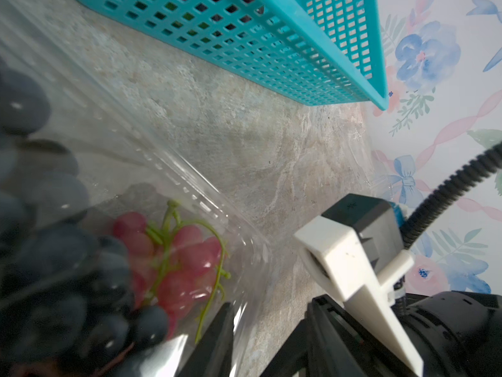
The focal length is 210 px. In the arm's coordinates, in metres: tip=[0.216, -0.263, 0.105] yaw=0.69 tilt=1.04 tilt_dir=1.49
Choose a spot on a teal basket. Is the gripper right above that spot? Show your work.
Teal basket: pixel (336, 65)
Spot straight below the gripper: (172, 282)
Error right in the image: about 0.054 m
Error up in the image: about 0.142 m
Image right, in the arm's axes = (cos(yaw), sin(yaw)) = (cos(0.69), sin(0.69)) = (0.771, 0.637)
Image up, in the arm's axes = (-sin(yaw), cos(yaw)) = (-0.637, 0.771)
Move = error right * image right + error up * image up = 0.054 * (0.771, 0.637) + 0.142 * (-0.637, 0.771) = (-0.049, 0.144) m
Target = tip + move = (0.216, -0.263) + (-0.049, 0.144) = (0.167, -0.119) m
Distance to move = sqrt((-0.049)^2 + 0.144^2) = 0.152 m
Lined up (within 0.02 m)? 0.152 >= 0.02, so no
